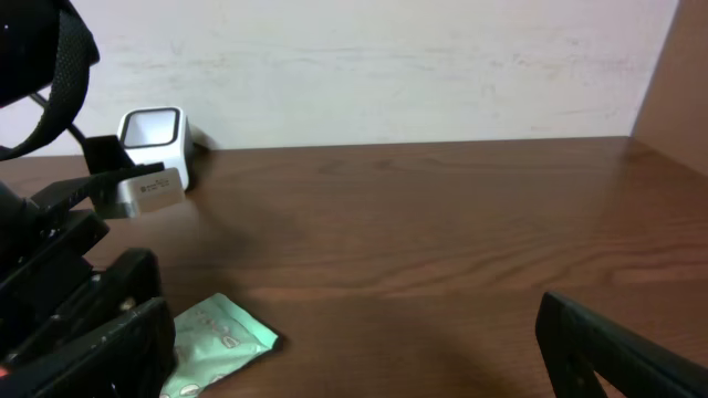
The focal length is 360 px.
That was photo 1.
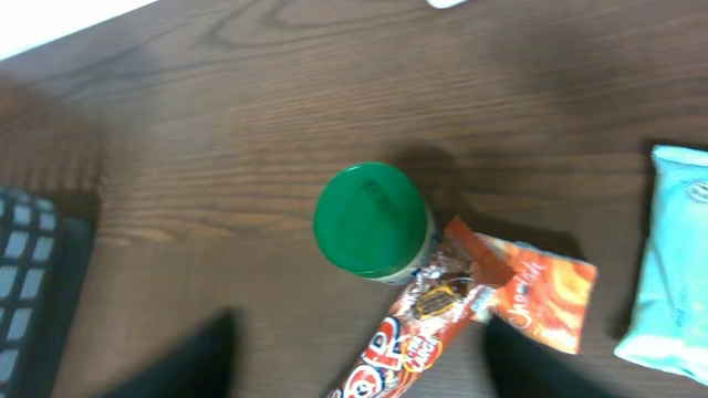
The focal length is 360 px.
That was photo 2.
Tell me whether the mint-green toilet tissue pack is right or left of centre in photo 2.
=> Right
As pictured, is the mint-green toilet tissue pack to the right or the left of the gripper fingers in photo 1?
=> Left
